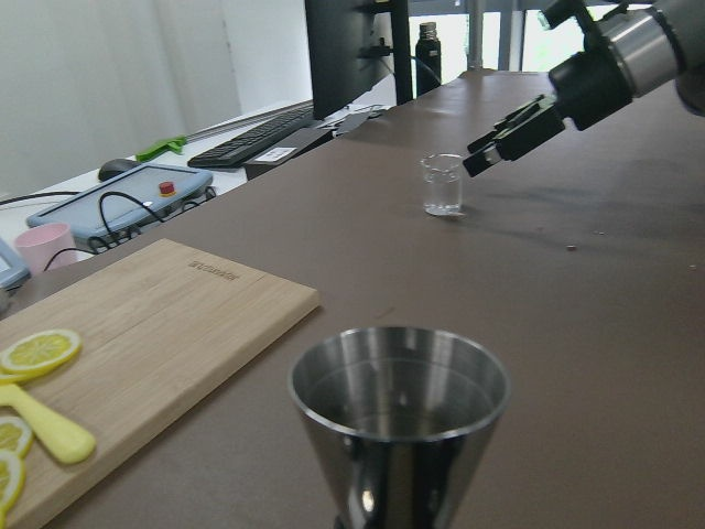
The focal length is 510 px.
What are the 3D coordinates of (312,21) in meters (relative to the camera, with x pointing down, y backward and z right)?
(-0.412, -0.859, -0.069)

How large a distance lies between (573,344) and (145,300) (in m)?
0.37

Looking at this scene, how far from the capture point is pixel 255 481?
31.4 centimetres

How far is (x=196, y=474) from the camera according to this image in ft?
1.06

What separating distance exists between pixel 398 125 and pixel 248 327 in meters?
0.64

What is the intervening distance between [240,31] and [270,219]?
190.5 centimetres

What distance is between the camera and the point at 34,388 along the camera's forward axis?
15.06 inches

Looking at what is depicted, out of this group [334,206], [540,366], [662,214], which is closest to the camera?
[540,366]

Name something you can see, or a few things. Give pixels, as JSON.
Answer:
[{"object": "clear glass cup", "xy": [443, 183]}]

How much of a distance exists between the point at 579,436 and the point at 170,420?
27.2 cm

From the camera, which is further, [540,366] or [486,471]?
[540,366]

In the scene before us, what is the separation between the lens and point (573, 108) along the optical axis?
1.656 feet

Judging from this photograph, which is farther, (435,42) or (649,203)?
(435,42)

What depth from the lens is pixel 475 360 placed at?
0.410 feet

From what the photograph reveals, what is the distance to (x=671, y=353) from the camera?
1.210 feet

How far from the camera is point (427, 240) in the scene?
55.6 cm

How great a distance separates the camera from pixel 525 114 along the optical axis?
20.71 inches

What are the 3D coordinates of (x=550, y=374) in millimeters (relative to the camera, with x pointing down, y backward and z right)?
(76, -365, 140)
